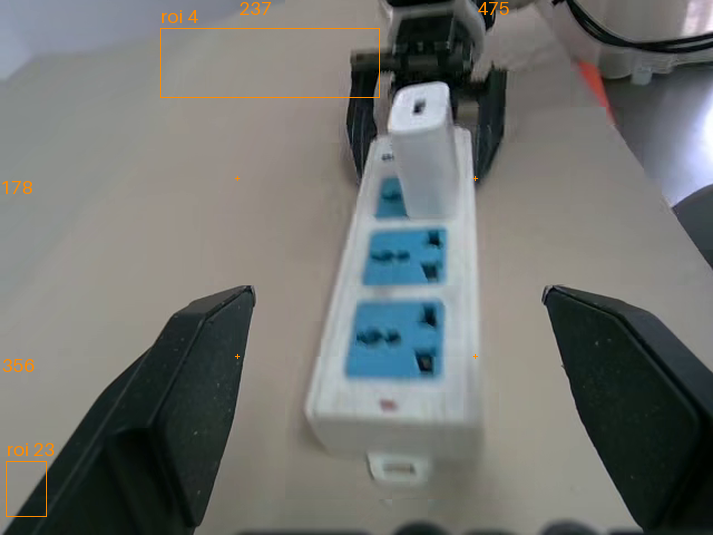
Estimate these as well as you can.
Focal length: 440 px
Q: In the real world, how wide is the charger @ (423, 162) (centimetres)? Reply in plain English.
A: About 2.5 cm.
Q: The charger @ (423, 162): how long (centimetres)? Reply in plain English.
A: It measures roughly 5.7 cm.
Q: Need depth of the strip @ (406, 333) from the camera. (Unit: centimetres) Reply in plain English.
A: It's roughly 15.7 cm from the lens.
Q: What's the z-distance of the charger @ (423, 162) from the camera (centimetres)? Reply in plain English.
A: Estimated at 17.6 cm.
